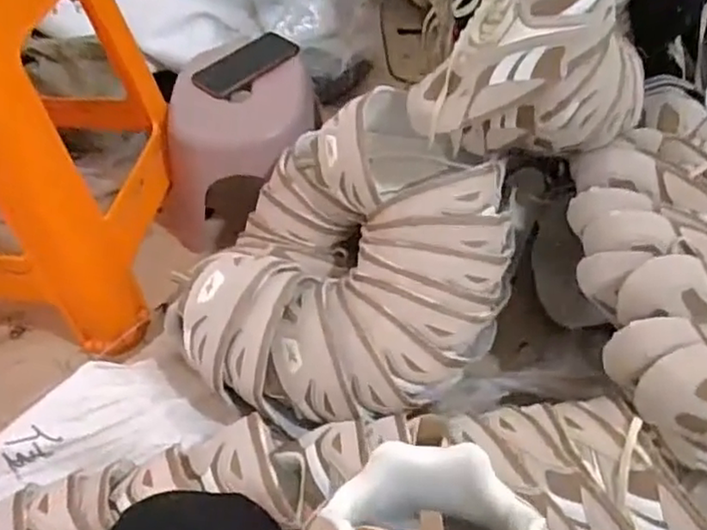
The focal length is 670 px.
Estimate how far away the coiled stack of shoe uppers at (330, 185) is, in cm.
75.8
